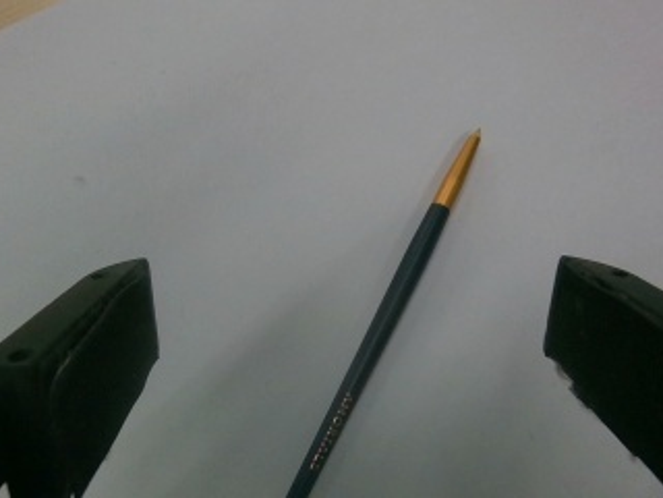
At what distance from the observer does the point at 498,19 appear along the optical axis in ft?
0.667

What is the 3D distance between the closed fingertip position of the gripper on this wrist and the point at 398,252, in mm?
49

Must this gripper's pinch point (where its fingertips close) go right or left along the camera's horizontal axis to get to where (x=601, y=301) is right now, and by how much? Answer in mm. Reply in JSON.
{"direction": "right", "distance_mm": 41}

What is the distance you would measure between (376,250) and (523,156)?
0.070 meters

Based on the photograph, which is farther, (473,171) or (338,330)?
(473,171)

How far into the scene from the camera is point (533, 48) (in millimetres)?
198

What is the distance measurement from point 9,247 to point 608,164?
0.223 meters

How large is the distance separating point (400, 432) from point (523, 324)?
5.4 cm

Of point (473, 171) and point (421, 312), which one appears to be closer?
point (421, 312)

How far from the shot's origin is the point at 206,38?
19.3cm

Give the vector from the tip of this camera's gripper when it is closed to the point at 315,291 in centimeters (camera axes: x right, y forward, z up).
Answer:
(-0.9, 3.8, -0.7)

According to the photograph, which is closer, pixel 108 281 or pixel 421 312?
pixel 108 281

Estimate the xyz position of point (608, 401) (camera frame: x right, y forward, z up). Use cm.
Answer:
(4.6, 7.7, -2.6)

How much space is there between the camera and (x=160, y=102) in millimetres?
179

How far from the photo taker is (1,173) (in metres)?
0.163

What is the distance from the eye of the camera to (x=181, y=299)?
0.148m

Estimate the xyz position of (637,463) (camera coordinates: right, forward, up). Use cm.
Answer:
(9.0, 13.7, -6.3)

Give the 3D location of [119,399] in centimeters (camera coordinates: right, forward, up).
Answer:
(-3.6, 7.3, -2.5)

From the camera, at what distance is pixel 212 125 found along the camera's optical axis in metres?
0.175

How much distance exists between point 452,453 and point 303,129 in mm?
124

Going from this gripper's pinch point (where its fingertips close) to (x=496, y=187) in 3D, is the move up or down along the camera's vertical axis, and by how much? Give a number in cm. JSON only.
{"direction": "up", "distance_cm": 3.0}

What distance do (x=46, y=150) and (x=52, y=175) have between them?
0.48 inches

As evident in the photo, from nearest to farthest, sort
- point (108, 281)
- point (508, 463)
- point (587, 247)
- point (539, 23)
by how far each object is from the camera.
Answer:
point (108, 281) < point (508, 463) < point (587, 247) < point (539, 23)

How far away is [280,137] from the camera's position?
0.174m

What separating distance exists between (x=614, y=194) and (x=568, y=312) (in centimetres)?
11.2

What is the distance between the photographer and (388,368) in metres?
0.143

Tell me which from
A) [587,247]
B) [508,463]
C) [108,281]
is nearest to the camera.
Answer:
[108,281]
